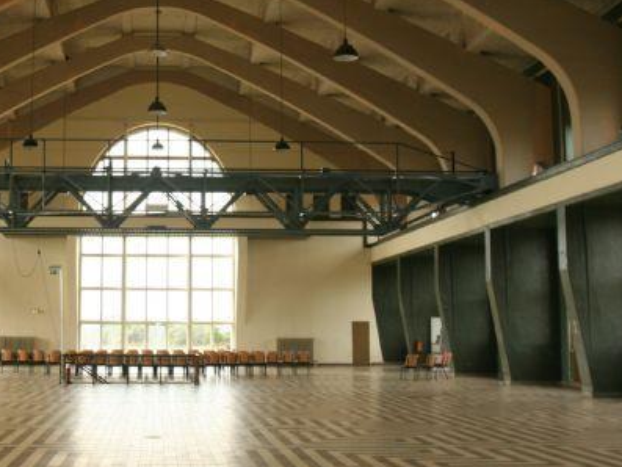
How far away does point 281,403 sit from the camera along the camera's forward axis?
17135 mm

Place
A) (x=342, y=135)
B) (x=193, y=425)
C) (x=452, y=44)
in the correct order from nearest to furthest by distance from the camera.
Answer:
(x=193, y=425)
(x=452, y=44)
(x=342, y=135)

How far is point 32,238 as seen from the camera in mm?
33298

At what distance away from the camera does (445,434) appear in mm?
12408

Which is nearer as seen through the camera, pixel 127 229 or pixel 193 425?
pixel 193 425

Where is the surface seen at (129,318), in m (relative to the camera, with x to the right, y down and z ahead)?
(-6.95, 3.28, 34.38)

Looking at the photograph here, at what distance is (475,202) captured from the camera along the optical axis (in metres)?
24.9

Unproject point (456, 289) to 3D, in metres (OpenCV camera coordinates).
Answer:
(4.28, 1.65, 28.07)

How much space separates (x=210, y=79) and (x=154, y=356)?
1384cm

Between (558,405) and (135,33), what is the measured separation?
18.7 meters

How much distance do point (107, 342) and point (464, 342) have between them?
13.7 m

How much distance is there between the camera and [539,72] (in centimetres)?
2417

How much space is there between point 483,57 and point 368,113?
24.0ft

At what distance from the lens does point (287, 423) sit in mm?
13548

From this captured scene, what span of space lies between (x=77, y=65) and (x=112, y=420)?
1771cm

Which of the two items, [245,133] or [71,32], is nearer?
[71,32]

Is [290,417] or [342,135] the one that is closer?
[290,417]

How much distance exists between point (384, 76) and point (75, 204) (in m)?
14.1

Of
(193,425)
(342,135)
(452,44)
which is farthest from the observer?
(342,135)

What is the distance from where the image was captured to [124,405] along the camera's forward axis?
16594 millimetres

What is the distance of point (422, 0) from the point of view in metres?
22.4

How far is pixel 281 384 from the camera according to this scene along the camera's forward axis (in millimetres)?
22839

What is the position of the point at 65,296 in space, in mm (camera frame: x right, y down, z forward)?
(-9208, 2399, 33379)
